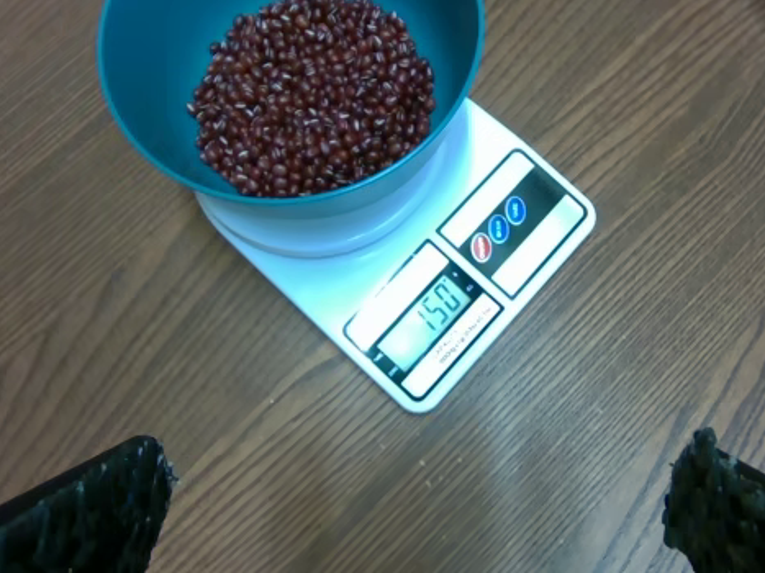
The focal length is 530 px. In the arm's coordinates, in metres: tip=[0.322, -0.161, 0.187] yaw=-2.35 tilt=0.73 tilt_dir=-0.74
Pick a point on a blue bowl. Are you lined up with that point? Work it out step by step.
Blue bowl: at (166, 18)
Going straight down, the gripper lands at: (437, 441)
Gap right in the picture ≈ -0.139 m
Gap up in the picture ≈ 0.205 m
Picture right, in the arm's axes = (cos(yaw), sin(yaw)) = (cos(-2.35), sin(-2.35)) = (-0.703, -0.711)
Picture up, in the arm's axes = (-sin(yaw), cos(yaw)) = (0.711, -0.703)
Move = gap right * picture right + gap up * picture up = -0.139 * (-0.703, -0.711) + 0.205 * (0.711, -0.703) = (0.243, -0.045) m
New position = tip + move = (0.322, -0.161) + (0.243, -0.045) = (0.565, -0.206) m
Length of the move = sqrt(0.243^2 + (-0.045)^2) = 0.247 m
Lined up (within 0.02 m)? 0.247 >= 0.02, so no
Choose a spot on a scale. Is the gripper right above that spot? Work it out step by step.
Scale: at (413, 272)
Going straight down, the gripper lands at: (437, 441)
Gap right in the picture ≈ -0.014 m
Gap up in the picture ≈ 0.086 m
Picture right, in the arm's axes = (cos(yaw), sin(yaw)) = (cos(-2.35), sin(-2.35)) = (-0.703, -0.711)
Picture up, in the arm's axes = (-sin(yaw), cos(yaw)) = (0.711, -0.703)
Move = gap right * picture right + gap up * picture up = -0.014 * (-0.703, -0.711) + 0.086 * (0.711, -0.703) = (0.071, -0.051) m
New position = tip + move = (0.322, -0.161) + (0.071, -0.051) = (0.393, -0.212) m
Length of the move = sqrt(0.071^2 + (-0.051)^2) = 0.087 m
Lined up (within 0.02 m)? 0.087 >= 0.02, so no
